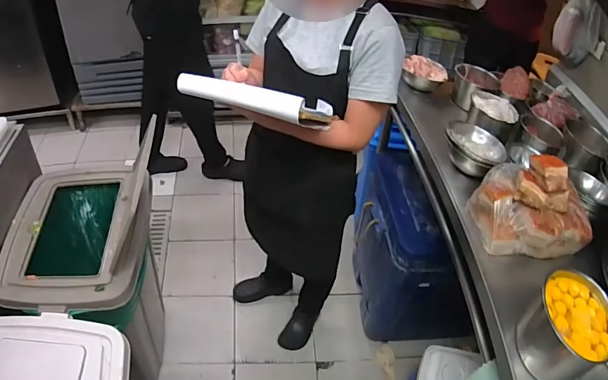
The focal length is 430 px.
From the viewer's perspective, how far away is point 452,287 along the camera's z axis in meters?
1.448

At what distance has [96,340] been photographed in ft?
2.623

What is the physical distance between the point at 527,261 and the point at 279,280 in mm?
1069

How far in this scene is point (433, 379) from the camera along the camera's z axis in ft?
3.858

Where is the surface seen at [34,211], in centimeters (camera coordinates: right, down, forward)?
(-78.1, 4.4, 108.9)

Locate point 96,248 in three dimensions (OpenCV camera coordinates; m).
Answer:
(-0.692, 0.186, 1.322)

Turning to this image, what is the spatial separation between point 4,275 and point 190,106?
1309 millimetres

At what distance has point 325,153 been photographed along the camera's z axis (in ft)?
3.365

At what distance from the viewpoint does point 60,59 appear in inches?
91.31

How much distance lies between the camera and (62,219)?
1.264 meters

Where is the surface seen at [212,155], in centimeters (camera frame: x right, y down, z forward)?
(-48.0, -18.8, 227.2)

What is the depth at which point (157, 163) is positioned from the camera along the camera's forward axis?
2.271 m

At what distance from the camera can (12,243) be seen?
984 millimetres

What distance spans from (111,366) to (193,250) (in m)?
1.231

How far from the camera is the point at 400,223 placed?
54.19 inches

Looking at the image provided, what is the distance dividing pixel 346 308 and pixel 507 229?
1.098 m
